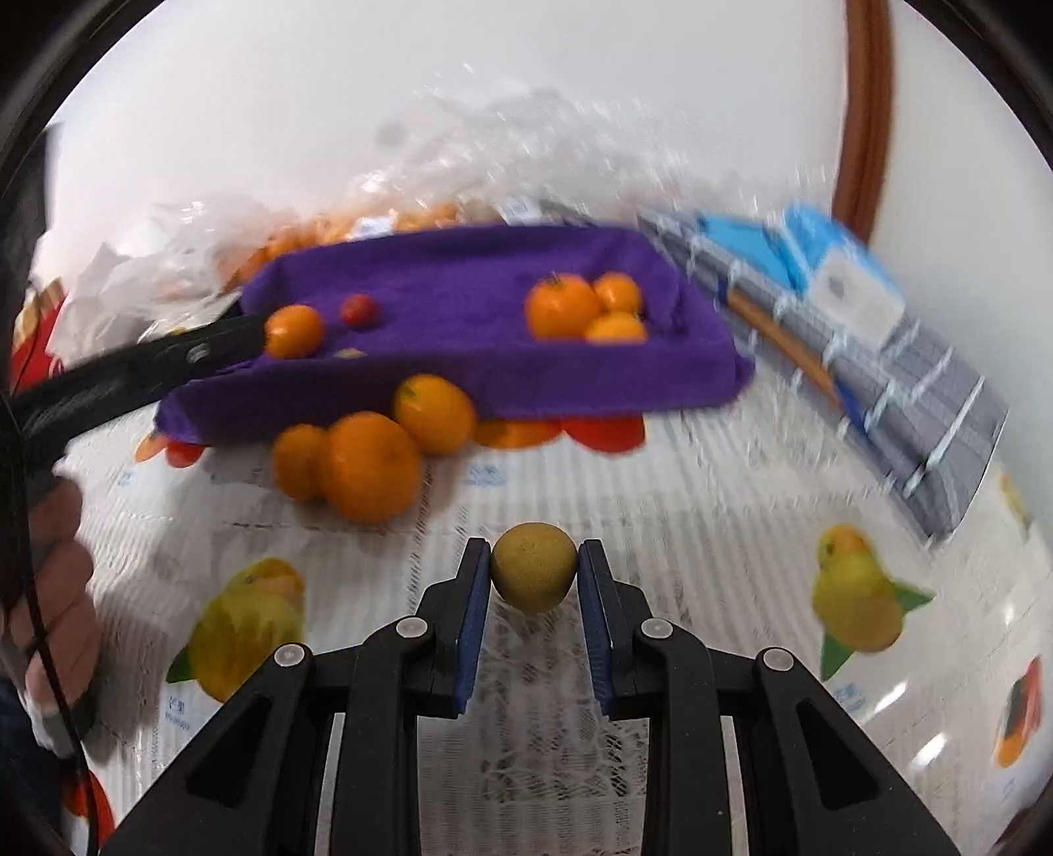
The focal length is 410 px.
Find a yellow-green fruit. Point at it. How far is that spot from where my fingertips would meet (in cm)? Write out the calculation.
Where the fingertips would meet: at (537, 560), depth ≈ 12.9 cm
Yellow-green fruit: at (532, 575), depth ≈ 10.8 cm
Ahead = object depth - fingertip depth = 10.8 - 12.9 = -2.1 cm
Right of the fingertips ≈ -0.2 cm
Down from the fingertips ≈ -0.2 cm
Straight-line distance = √(ahead² + right² + down²) = √((-2.1)² + (-0.2)² + (-0.2)²) = 2.1 cm
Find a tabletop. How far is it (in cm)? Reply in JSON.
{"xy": [692, 513], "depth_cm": 15.5}
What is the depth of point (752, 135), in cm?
36.1
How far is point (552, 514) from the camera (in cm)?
15.6
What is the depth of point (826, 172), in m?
0.377
